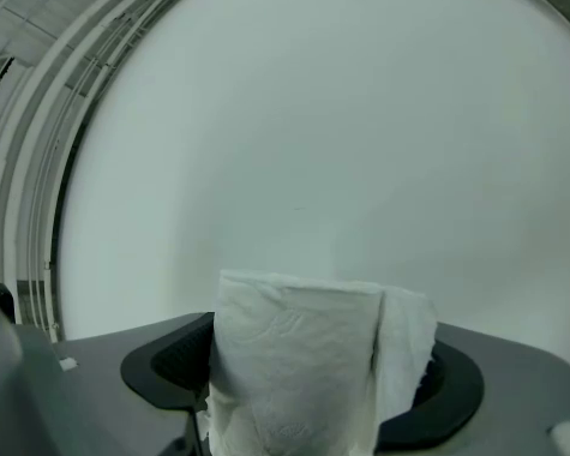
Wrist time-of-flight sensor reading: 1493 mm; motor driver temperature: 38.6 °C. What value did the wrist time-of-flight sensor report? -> 1493 mm
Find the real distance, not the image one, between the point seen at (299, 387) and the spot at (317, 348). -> 2.3 cm
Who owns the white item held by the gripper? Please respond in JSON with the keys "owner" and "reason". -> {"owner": null, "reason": "The photo does not show who owns the item."}
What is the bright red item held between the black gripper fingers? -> The held item is white, not red.
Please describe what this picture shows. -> A gripper with black fingers holds a white, paper-like or cloth-like item in front of a large, pale, smooth surface, with pipes or rails visible at the upper left.
